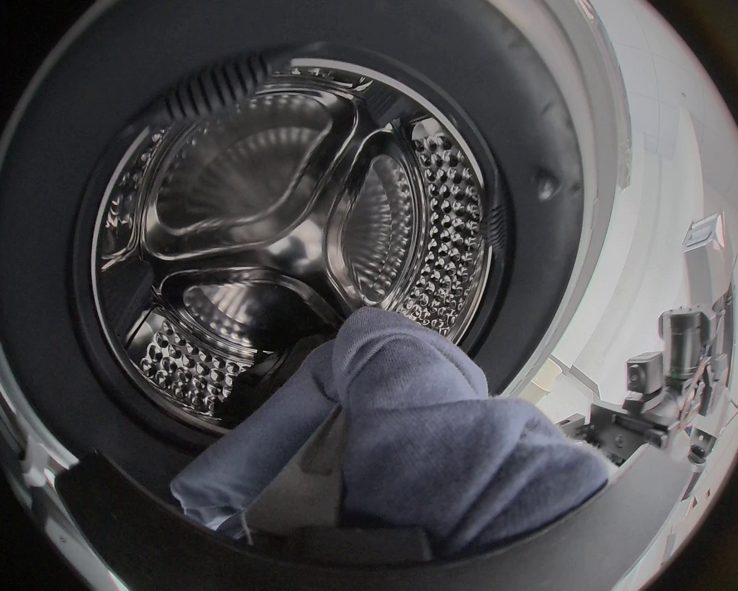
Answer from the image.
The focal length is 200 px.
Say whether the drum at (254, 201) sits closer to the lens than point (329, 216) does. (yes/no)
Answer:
yes
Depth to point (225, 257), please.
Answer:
Its depth is about 0.260 metres.
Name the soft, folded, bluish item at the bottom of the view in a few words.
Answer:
a piece of blue clothing or cloth
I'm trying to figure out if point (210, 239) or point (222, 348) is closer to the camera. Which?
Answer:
It looks like point (210, 239) is nearer.
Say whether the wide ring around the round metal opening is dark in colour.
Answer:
Yes, it's dark grey.
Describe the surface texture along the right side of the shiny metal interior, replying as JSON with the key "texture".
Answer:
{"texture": "covered in small raised bumps"}
